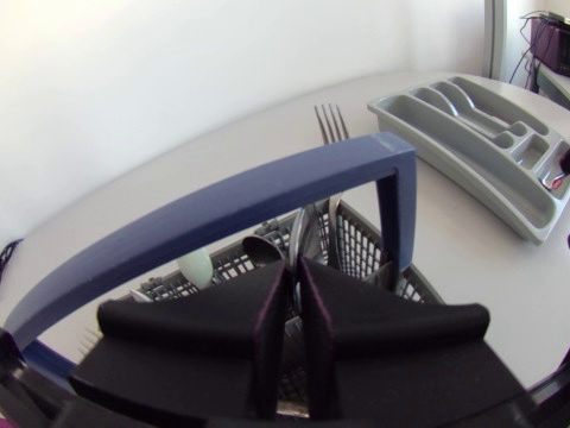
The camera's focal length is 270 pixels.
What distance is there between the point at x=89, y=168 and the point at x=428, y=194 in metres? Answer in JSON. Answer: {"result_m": 0.722}
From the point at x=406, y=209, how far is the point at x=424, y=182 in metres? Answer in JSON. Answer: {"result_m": 0.290}
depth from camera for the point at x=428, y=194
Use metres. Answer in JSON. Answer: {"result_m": 0.334}
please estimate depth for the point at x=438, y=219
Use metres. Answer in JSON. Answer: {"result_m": 0.302}
